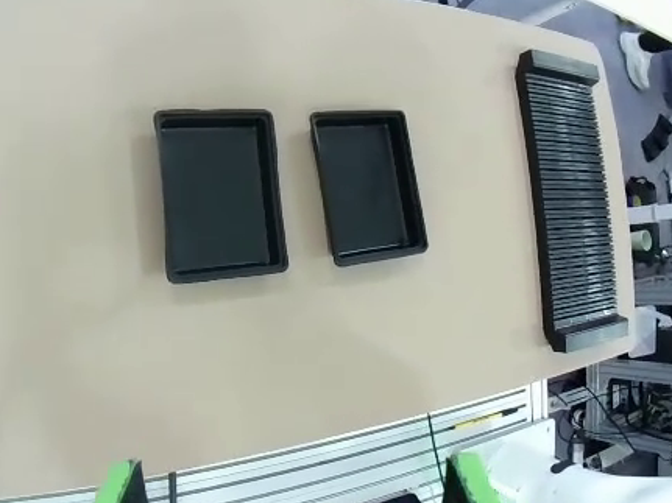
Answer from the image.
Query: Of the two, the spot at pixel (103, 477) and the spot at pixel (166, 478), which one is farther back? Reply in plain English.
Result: Of the spot at pixel (103, 477) and the spot at pixel (166, 478), the one farther from the camera is the spot at pixel (166, 478).
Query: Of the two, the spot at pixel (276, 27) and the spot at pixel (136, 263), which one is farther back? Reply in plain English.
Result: Of the spot at pixel (276, 27) and the spot at pixel (136, 263), the one farther from the camera is the spot at pixel (276, 27).
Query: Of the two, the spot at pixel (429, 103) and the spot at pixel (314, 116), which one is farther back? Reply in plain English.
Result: Of the spot at pixel (429, 103) and the spot at pixel (314, 116), the one farther from the camera is the spot at pixel (429, 103).
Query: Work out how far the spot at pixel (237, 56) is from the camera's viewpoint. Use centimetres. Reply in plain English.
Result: The distance from the camera to the spot at pixel (237, 56) is 65.4 cm.
